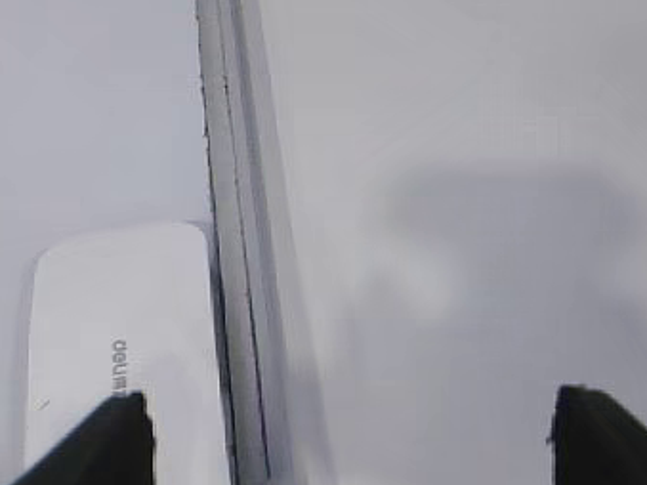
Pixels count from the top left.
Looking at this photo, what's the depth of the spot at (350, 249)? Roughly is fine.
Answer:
38cm.
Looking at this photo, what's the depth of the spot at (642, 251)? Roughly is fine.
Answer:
37cm.
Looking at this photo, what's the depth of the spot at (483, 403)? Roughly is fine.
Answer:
33cm.
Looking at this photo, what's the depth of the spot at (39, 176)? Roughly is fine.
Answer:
40cm.
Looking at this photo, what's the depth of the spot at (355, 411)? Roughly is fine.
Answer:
34cm.
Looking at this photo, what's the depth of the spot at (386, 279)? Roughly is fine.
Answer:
37cm.
